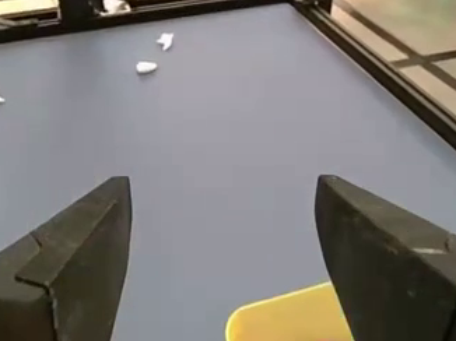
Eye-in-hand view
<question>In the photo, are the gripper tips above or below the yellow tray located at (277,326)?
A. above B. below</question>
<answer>A.</answer>
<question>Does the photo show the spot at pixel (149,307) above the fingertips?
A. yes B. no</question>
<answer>B.</answer>
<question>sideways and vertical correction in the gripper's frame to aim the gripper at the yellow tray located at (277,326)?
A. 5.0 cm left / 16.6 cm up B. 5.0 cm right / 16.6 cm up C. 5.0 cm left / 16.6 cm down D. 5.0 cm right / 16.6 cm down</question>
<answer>D.</answer>
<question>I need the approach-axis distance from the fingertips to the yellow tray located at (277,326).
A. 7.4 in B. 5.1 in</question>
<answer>B.</answer>
